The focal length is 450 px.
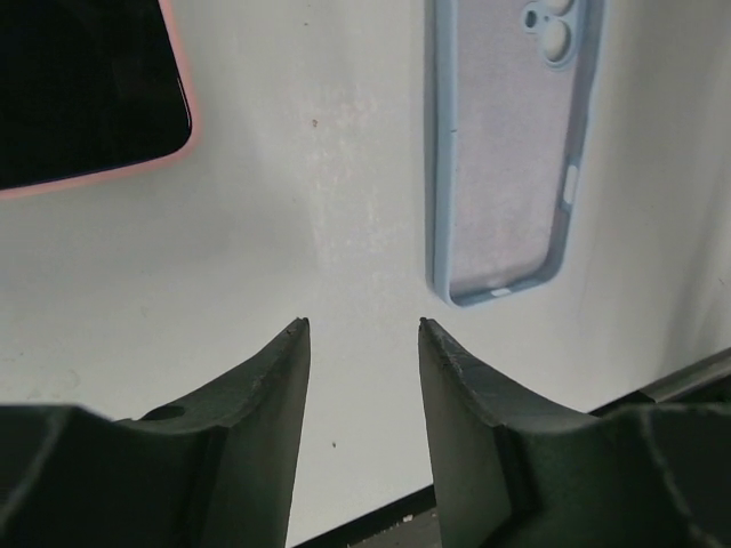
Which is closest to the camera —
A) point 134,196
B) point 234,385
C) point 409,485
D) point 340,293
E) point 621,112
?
point 234,385

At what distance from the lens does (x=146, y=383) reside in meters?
0.18

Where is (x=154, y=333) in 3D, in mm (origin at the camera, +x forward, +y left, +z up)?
(176, 83, -25)

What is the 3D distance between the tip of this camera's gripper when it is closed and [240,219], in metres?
0.06

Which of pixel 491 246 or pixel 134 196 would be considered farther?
pixel 491 246

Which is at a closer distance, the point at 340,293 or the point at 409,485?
the point at 340,293

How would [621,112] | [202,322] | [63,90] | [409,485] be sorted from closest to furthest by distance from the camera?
[63,90] < [202,322] < [621,112] < [409,485]

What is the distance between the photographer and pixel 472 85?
18.7 cm

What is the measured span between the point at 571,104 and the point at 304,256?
0.472 ft

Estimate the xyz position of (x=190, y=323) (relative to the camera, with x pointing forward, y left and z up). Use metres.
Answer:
(0.180, 0.071, -0.021)

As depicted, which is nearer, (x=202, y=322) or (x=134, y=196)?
(x=134, y=196)

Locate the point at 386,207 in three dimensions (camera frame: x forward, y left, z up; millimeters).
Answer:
(195, -8, 28)

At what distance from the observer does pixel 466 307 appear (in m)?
0.23

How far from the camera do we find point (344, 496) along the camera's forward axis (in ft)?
0.86

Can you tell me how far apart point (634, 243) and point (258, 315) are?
0.747 ft

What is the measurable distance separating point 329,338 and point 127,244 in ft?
0.31

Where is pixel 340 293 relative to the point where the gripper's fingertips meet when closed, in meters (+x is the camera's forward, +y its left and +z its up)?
(0.054, 0.010, 0.008)

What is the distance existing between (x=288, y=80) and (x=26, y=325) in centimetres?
12.6

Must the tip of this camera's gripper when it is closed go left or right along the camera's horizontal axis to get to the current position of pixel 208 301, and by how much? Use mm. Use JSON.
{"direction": "left", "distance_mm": 61}

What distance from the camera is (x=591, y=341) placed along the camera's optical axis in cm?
29.8

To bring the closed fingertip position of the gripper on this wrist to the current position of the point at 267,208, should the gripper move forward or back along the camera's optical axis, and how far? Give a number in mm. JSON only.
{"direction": "forward", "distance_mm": 24}

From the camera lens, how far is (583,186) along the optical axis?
234mm

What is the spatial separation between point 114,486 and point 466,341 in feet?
0.73

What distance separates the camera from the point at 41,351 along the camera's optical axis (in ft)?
0.53

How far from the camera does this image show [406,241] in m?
0.20

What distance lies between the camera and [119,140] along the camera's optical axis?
0.14 m

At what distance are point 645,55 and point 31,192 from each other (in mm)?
263
